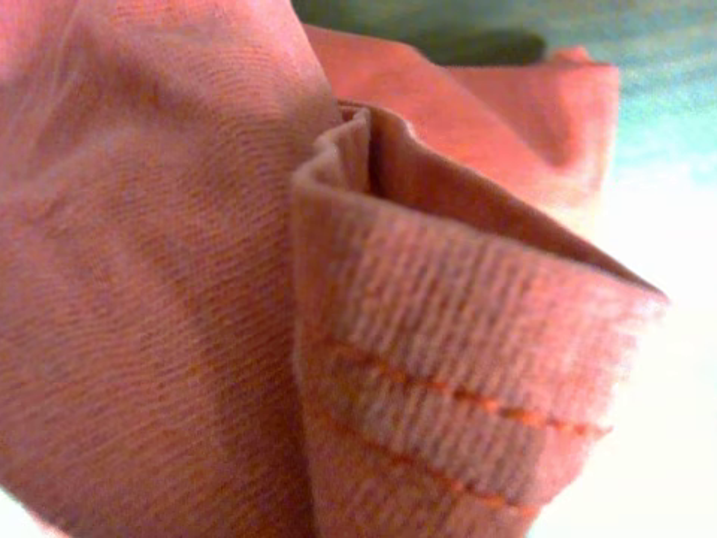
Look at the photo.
Tell me the distance from the camera to pixel (544, 130). -> about 0.168 meters
Give the depth of pixel (713, 120) relative to the camera. -> about 0.212 meters
Estimate the depth separation of pixel (675, 342) relative to pixel (641, 48). -> about 0.053 meters
